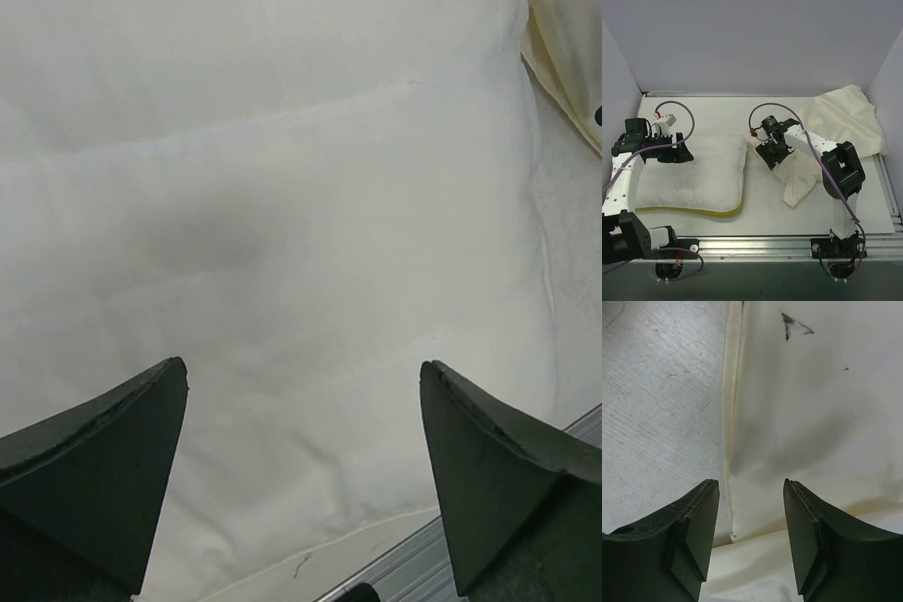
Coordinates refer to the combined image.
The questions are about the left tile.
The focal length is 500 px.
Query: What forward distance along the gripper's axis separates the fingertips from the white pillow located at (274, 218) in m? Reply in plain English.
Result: The approach-axis offset between the TCP and the white pillow located at (274, 218) is 0.090 meters.
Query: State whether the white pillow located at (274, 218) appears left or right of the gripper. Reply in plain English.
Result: Horizontally, the white pillow located at (274, 218) is offset from the gripper to the left.
